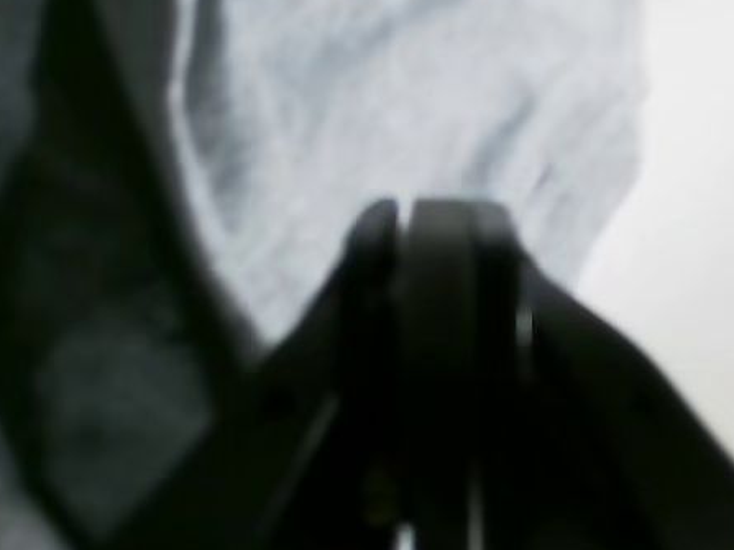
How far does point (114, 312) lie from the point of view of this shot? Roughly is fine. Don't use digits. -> fifteen centimetres
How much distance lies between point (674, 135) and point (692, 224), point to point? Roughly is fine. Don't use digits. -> three centimetres
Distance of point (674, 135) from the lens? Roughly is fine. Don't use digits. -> twenty-eight centimetres
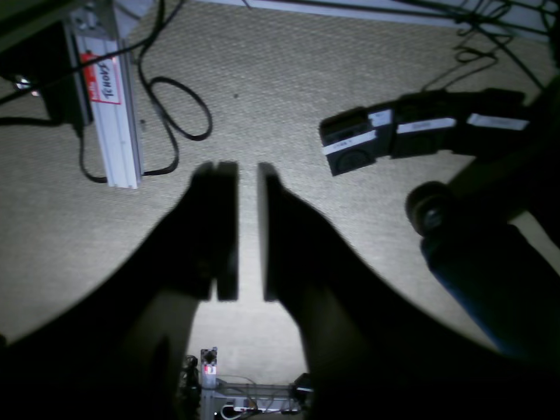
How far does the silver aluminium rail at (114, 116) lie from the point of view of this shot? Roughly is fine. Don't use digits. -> fifty-five centimetres
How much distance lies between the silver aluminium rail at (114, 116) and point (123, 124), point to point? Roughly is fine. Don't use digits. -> two centimetres
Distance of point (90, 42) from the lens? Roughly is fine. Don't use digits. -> forty-seven centimetres
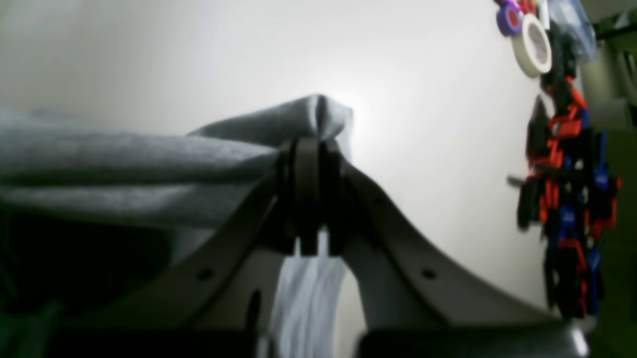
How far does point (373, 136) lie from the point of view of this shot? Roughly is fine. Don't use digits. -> thirty centimetres
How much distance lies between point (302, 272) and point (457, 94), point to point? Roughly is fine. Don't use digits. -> thirty-five centimetres
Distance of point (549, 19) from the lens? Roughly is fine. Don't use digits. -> fifty-nine centimetres
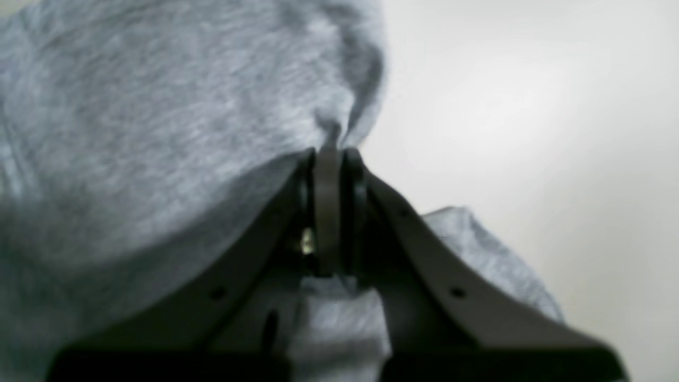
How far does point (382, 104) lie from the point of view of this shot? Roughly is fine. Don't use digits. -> eleven centimetres
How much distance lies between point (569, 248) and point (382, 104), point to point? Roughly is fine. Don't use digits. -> ten centimetres
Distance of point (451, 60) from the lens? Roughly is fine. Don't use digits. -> eleven centimetres
